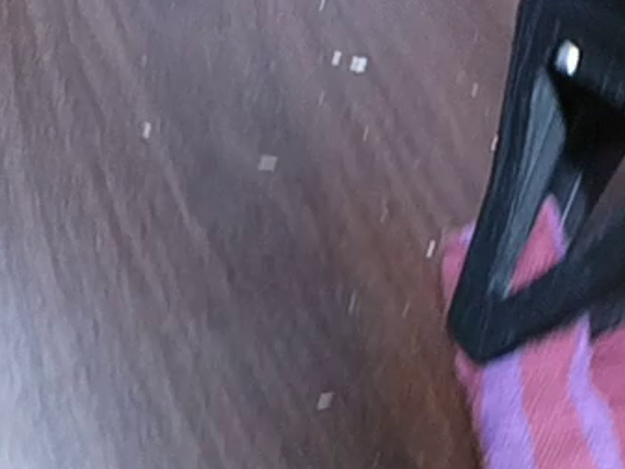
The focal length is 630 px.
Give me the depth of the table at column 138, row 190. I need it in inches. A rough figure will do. around 6 inches
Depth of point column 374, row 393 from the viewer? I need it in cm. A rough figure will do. around 13 centimeters
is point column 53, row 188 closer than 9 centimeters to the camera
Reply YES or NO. NO
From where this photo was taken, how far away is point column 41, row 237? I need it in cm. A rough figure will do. around 14 centimeters
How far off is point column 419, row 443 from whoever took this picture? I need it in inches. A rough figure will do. around 5 inches
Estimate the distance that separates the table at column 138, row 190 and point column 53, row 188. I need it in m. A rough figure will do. around 0.02 meters
